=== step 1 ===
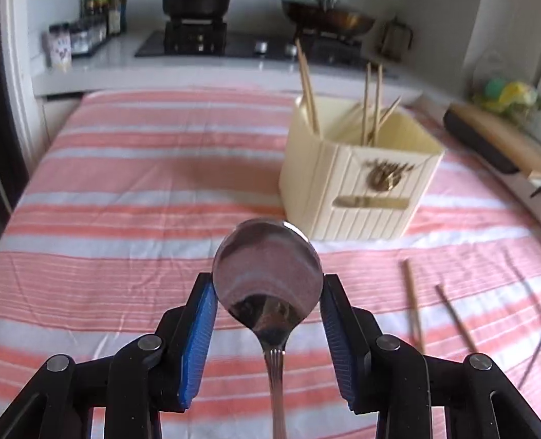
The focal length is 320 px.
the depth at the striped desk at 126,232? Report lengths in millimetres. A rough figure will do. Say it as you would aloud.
three hundred twenty-two millimetres
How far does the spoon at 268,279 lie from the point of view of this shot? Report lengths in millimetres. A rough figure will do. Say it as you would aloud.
one hundred twenty-five millimetres
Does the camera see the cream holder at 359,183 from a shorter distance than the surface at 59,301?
no
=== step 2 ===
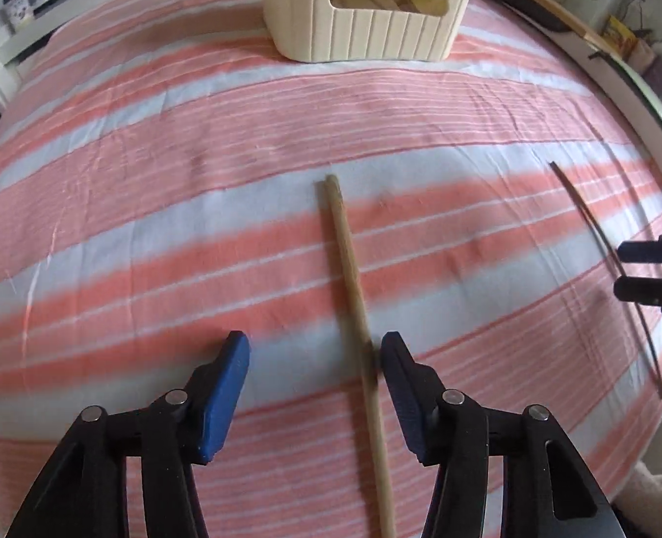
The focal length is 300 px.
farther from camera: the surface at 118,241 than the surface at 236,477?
yes
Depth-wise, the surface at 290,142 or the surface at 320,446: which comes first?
the surface at 320,446
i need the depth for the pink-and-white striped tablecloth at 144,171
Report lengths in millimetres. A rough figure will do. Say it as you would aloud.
one hundred forty-five millimetres
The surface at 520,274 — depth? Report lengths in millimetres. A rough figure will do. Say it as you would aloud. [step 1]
three hundred fifty-seven millimetres
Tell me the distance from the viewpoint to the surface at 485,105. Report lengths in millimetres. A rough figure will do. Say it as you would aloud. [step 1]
eight hundred fifteen millimetres
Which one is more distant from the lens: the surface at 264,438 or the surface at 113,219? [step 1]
the surface at 113,219
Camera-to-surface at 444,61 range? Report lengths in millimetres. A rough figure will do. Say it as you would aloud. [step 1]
nine hundred twenty-two millimetres
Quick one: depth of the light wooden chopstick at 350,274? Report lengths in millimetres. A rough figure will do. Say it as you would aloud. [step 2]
one hundred thirty-seven millimetres
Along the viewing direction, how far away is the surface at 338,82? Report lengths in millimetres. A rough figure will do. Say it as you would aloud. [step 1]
seven hundred twenty-six millimetres
